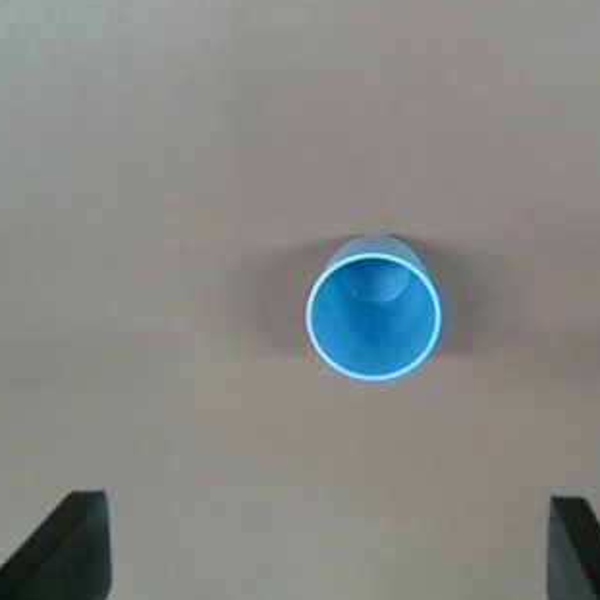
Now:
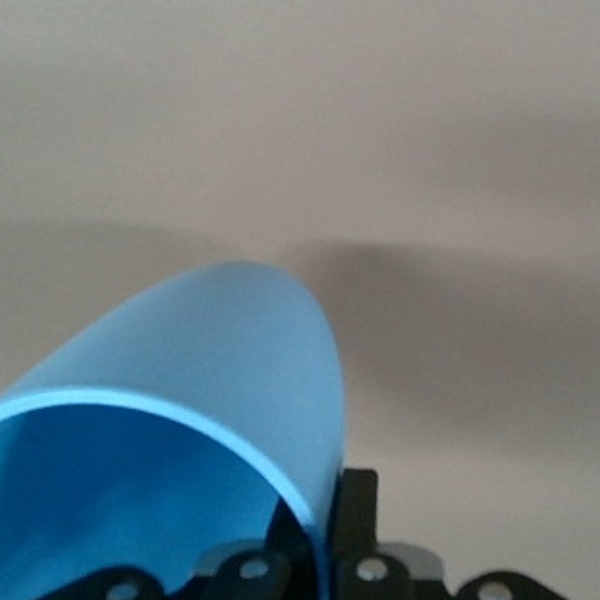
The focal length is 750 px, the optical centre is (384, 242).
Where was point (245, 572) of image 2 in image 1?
on the gripper
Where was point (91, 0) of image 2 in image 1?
[48, 80]
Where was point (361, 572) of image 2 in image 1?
on the gripper
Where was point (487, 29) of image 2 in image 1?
[249, 78]
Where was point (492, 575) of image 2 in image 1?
on the gripper
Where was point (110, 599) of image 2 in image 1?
on the gripper
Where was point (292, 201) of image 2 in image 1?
[161, 176]
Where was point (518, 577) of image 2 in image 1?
on the gripper
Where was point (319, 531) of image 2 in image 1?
on the gripper
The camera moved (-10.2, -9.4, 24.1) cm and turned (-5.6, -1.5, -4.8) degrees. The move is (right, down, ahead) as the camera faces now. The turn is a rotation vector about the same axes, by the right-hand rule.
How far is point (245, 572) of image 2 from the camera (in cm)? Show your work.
Same point in image 1: it moves with the camera, so can't triangulate
Depth by eye ≈ 11.6 cm
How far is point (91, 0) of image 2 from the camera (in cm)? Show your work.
Same point in image 1: (48, 80)
Lens distortion: small
With the camera's turn undone = (48, 80) rotated by (5.6, 1.5, 4.8) degrees = (80, -24)
Disparity in y = -24 - 0 = -24 px
Pixels from centre = -24 - 242 = -266 px
Depth = (focal length * move down - pixels from centre * move ahead) / disparity = (750 * (-9.4) - (-266) * 24.1) / (-24) = (-7050 - (-6410.6)) / (-24) = -639.4 / (-24) = 26.6 cm
